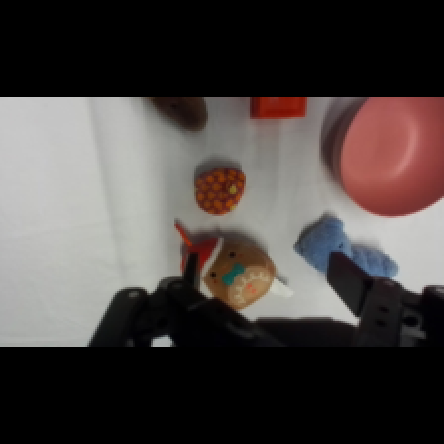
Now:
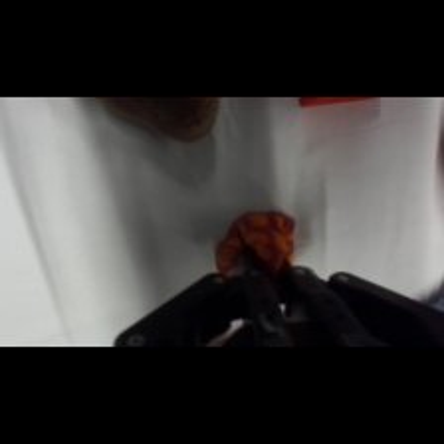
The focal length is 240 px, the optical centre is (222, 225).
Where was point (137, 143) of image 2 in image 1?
[173, 128]
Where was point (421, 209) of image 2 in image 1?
[309, 177]
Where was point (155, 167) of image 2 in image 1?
[180, 140]
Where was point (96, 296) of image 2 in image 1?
[144, 200]
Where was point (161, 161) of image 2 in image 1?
[183, 138]
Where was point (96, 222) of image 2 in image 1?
[149, 163]
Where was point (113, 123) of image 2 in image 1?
[163, 117]
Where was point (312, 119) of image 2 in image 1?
[256, 126]
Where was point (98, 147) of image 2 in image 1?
[155, 128]
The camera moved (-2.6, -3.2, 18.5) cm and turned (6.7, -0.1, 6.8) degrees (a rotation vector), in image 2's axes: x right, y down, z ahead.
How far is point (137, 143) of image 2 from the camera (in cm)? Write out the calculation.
Match in image 1: (173, 128)
Lens distortion: small
Without the rotation = (173, 128) rotated by (-6.7, 0.1, -6.8) degrees = (166, 165)
Parallax in x = 166 − 137 = 29 px
Pixels from centre = 166 − 222 = -56 px
Depth = (focal length × move right − pixels from centre × move ahead) ÷ parallax = (240 × (-2.6) − (-56) × 18.5) ÷ 29 = (-624 − (-1036)) ÷ 29 = 412 ÷ 29 = 14.2 cm
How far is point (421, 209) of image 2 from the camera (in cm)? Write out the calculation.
Match in image 1: (309, 177)
Lens distortion: small
Without the rotation = (309, 177) rotated by (-6.7, 0.1, -6.8) degrees = (303, 196)
Parallax in x = 303 − 421 = -118 px
Pixels from centre = 303 − 222 = 81 px
Depth = (focal length × move right − pixels from centre × move ahead) ÷ parallax = (240 × (-2.6) − 81 × 18.5) ÷ (-118) = (-624 − 1498.5) ÷ (-118) = -2122.5 ÷ (-118) = 18.0 cm
